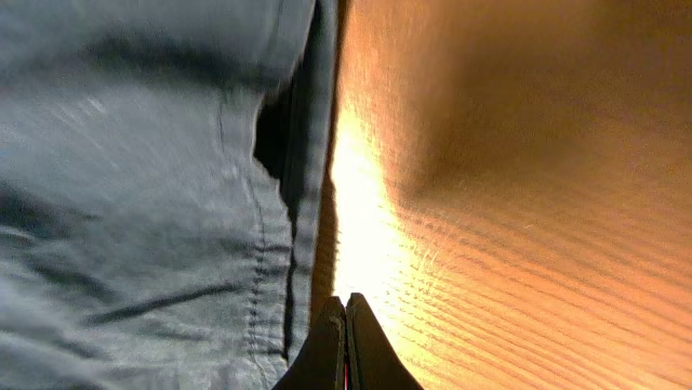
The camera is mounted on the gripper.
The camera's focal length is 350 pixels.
(1) Quick one: fingertip distance to the navy cloth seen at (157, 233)?
Solution: around 9.5 centimetres
